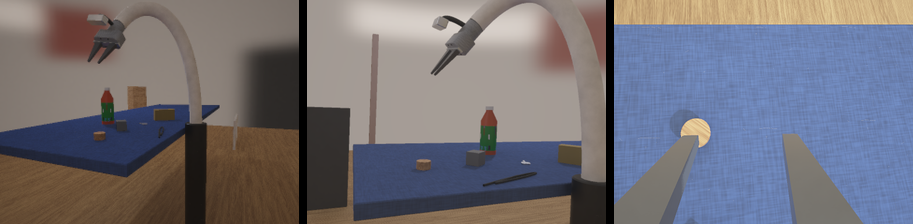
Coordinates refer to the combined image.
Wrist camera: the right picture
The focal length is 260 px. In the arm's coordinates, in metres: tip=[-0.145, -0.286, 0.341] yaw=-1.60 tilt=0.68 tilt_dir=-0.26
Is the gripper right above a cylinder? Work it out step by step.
Cylinder: at (697, 129)
Spot straight below the gripper: (721, 150)
Offset right in the picture ≈ -0.035 m
Offset up in the picture ≈ 0.026 m
Picture right, in the arm's axes = (cos(yaw), sin(yaw)) = (cos(-1.60), sin(-1.60)) = (-0.029, -1.000)
Picture up, in the arm's axes = (-sin(yaw), cos(yaw)) = (1.000, -0.029)
Move = offset right × picture right + offset up × picture up = -0.035 × (-0.029, -1.000) + 0.026 × (1.000, -0.029) = (0.027, 0.034) m
New position = tip + move = (-0.145, -0.286) + (0.027, 0.034) = (-0.118, -0.252) m
Distance to move = √(0.027² + 0.034²) = 0.043 m
Lined up (within 0.02 m)? 0.043 ≥ 0.02, so no
